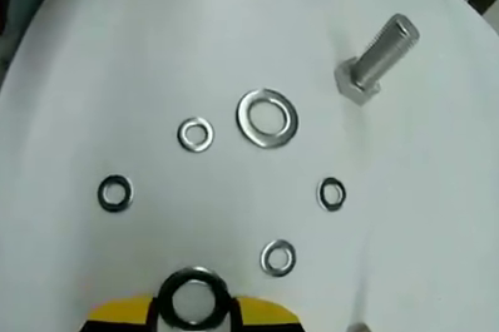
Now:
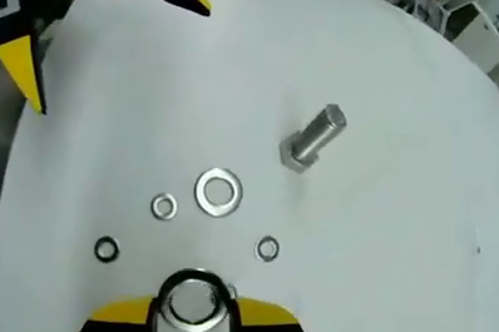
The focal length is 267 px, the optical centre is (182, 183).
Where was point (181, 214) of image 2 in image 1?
[217, 145]
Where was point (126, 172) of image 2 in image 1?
[143, 94]
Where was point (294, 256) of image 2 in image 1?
[359, 203]
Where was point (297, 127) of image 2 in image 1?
[352, 53]
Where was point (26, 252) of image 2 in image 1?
[12, 203]
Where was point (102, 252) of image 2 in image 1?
[108, 197]
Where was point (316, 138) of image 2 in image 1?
[383, 56]
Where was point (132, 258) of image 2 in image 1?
[149, 206]
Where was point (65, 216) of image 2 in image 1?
[62, 152]
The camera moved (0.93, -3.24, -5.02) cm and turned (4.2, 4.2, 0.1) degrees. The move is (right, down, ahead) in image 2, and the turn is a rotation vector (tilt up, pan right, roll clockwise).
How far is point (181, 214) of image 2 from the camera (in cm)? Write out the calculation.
Match in image 1: (217, 145)
Lens distortion: small
Corrected for the turn = (217, 145) rotated by (-4.2, -4.2, -0.1) degrees = (197, 165)
Parallax in y = 165 - 214 = -49 px
Pixels from centre = 165 - 183 = -18 px
Depth = (focal length * move down - pixels from centre * move ahead) / parallax = (267 * (-3.24) - (-18) * (-5.02)) / (-49) = (-865.08 - 90.36) / (-49) = -955.44 / (-49) = 19.5 cm
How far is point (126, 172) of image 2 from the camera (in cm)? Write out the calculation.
Match in image 1: (143, 94)
Lens distortion: small
Corrected for the turn = (143, 94) rotated by (-4.2, -4.2, -0.1) degrees = (124, 114)
Parallax in y = 114 - 172 = -58 px
Pixels from centre = 114 - 183 = -69 px
Depth = (focal length * move down - pixels from centre * move ahead) / parallax = (267 * (-3.24) - (-69) * (-5.02)) / (-58) = (-865.08 - 346.38) / (-58) = -1211.46 / (-58) = 20.9 cm
